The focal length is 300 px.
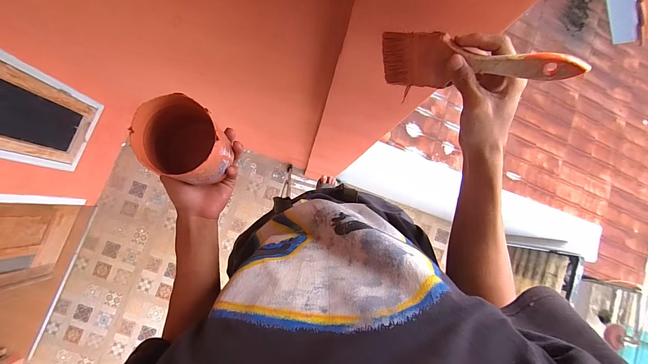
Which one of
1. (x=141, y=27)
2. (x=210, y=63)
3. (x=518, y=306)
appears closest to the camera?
(x=518, y=306)

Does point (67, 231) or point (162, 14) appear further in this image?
point (67, 231)

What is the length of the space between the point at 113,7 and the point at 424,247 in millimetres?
2023

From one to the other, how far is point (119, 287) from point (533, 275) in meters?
2.83

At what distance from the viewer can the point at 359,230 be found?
1.026 ft

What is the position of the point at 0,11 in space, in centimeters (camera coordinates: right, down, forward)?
(-144.7, -76.4, 135.4)

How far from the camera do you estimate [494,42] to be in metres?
0.30

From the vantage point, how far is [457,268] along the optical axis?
1.331 feet

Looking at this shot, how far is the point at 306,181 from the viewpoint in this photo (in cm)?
209.7

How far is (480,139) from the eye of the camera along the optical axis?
334 millimetres

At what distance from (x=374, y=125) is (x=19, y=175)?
194.8cm

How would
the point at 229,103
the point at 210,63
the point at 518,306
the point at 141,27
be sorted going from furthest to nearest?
the point at 229,103 → the point at 210,63 → the point at 141,27 → the point at 518,306

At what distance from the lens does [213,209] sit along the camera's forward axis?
17.61 inches

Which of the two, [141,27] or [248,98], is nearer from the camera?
[141,27]

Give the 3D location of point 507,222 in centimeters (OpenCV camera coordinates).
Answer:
(146.3, 32.3, 240.3)

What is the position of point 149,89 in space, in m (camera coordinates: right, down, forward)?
(-1.173, -0.620, 2.027)

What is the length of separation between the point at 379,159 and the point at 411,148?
556mm

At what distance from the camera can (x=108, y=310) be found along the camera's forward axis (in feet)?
7.19

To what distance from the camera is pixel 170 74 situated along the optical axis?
6.631ft

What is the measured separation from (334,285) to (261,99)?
2082mm

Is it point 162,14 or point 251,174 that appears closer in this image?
point 162,14

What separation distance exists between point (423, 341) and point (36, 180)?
2.31 metres

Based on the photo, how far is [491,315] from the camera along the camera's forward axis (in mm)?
216
